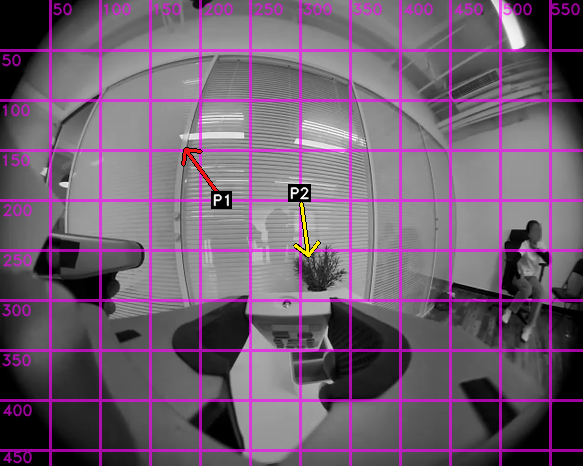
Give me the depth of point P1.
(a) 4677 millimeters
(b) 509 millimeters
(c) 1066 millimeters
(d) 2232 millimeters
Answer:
b
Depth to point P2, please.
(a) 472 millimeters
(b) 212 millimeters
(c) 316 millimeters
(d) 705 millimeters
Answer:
d
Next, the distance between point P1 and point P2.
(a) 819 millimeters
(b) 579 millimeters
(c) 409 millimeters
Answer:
a
